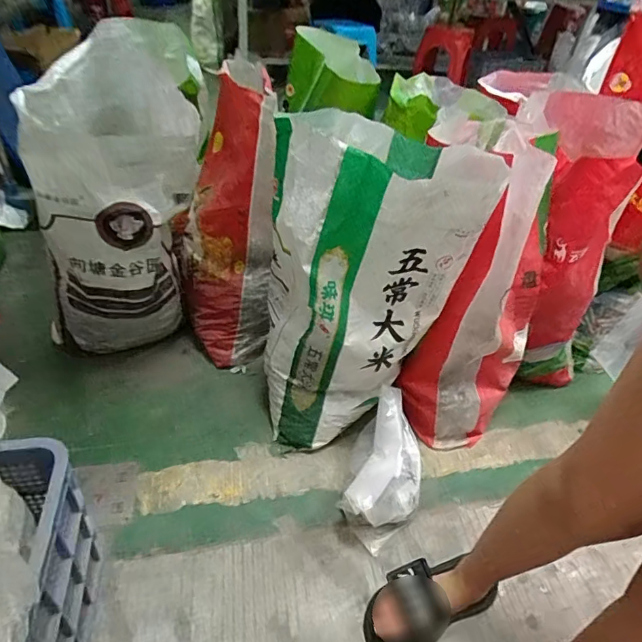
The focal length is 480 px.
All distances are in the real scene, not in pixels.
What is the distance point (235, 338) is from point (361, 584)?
1.911 feet

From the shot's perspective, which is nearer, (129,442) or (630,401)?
(630,401)

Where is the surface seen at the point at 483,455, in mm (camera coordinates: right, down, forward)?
(347, 286, 1026)

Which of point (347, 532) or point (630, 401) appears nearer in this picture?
point (630, 401)

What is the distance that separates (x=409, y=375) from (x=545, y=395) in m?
0.41

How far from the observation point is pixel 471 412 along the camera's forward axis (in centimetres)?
99.5

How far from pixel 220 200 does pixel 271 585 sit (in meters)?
0.70

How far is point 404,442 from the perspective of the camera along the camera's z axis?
0.94 meters

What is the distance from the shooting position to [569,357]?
3.827 feet

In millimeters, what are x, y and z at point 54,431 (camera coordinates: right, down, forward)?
(-540, 224, 975)

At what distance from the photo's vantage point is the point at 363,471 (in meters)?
0.87

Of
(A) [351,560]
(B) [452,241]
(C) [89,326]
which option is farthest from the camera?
(C) [89,326]

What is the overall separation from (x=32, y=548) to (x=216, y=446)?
1.452 ft

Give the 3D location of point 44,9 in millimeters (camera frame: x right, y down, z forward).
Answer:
(-1089, -1228, 1892)

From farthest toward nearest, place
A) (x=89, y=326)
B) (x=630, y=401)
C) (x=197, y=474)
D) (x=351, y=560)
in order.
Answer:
(x=89, y=326) → (x=197, y=474) → (x=351, y=560) → (x=630, y=401)

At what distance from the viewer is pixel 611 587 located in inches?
32.36

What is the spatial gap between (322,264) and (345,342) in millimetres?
155

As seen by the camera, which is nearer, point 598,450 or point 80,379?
point 598,450

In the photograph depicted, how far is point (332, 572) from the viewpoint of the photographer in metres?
0.82

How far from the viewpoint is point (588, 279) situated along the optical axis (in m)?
0.97

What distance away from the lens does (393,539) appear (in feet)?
2.86

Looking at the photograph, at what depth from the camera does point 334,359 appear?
88.8cm

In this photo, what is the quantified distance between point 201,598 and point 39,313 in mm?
863
